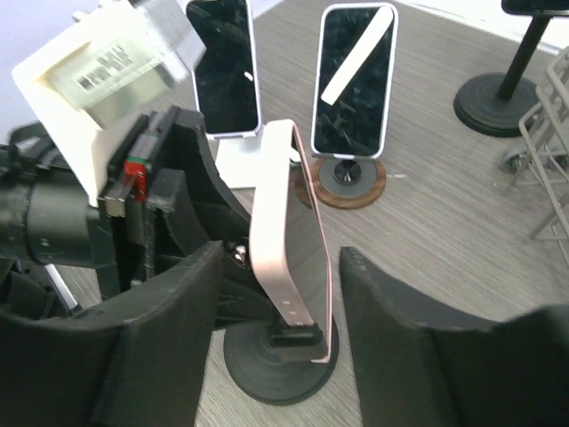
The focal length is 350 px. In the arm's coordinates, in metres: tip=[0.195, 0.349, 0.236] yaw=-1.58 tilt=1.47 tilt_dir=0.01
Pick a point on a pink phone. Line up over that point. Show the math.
Pink phone: at (279, 249)
Spot straight below the gripper: (279, 255)
Gap right in the image ≈ 0.006 m
Gap up in the image ≈ -0.016 m
Image right, in the arm's axes = (cos(yaw), sin(yaw)) = (cos(-1.58), sin(-1.58)) = (-0.009, -1.000)
Image up, in the arm's axes = (-sin(yaw), cos(yaw)) = (1.000, -0.009)
Move = gap right * image right + gap up * image up = 0.006 * (-0.009, -1.000) + (-0.016) * (1.000, -0.009) = (-0.016, -0.006) m
Goal = tip + move = (0.195, 0.349) + (-0.016, -0.006) = (0.179, 0.343) m
Length of the move = sqrt((-0.016)^2 + (-0.006)^2) = 0.017 m
Already lined up (within 0.02 m)? 0.017 < 0.02, so yes
